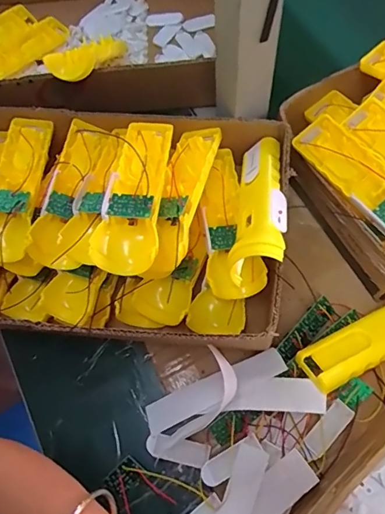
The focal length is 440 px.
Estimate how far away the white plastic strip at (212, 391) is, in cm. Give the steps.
Edges: (147, 420), (283, 359)
Actual size ~ 13.6 cm
Size in pixels = sqrt((283 - 147)**2 + (420 - 359)**2) = 149 px
Distance = focal length * actual size / size in pixels = 440 * 13.6 / 149 = 40.2 cm
